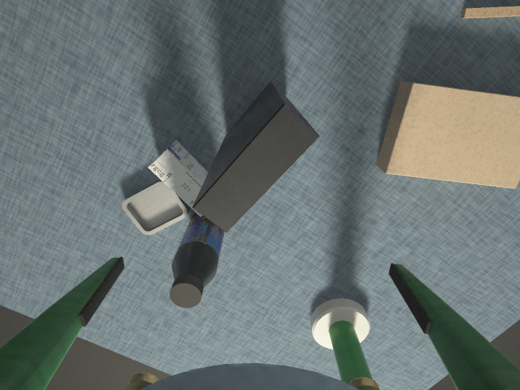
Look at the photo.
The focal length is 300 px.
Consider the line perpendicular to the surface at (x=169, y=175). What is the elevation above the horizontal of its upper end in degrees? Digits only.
90
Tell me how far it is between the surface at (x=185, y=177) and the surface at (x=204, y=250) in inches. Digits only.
3
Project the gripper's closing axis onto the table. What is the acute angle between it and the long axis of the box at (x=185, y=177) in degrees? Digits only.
48
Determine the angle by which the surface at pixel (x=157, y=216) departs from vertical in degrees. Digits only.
90
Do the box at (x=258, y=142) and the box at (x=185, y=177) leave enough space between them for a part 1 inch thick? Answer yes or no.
yes
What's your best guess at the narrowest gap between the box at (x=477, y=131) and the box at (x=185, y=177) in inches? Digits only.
8
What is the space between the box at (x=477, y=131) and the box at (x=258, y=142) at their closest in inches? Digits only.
5
